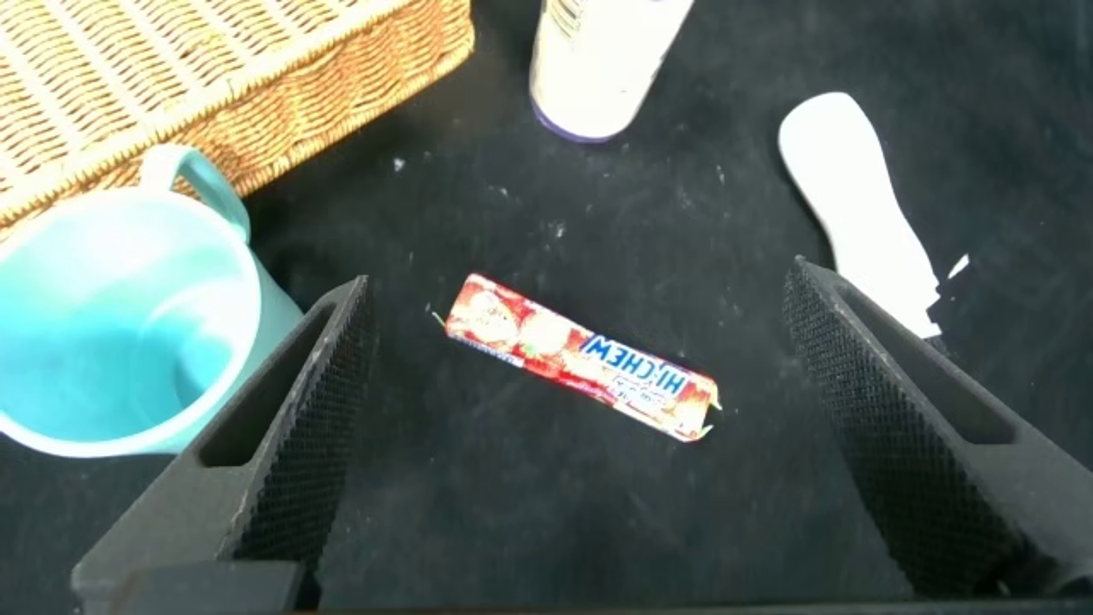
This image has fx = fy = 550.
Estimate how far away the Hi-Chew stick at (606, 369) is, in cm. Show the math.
Actual span ≈ 12.5 cm
Opposite edges: (455, 301), (705, 414)
Span in pixels = √((705 − 455)² + (414 − 301)²) = 274 px
Depth = focal length × actual span / span in pixels = 550 × 12.5 / 274 = 25.1 cm
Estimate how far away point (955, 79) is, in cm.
35.5
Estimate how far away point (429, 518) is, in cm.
23.7
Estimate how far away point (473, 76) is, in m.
0.31
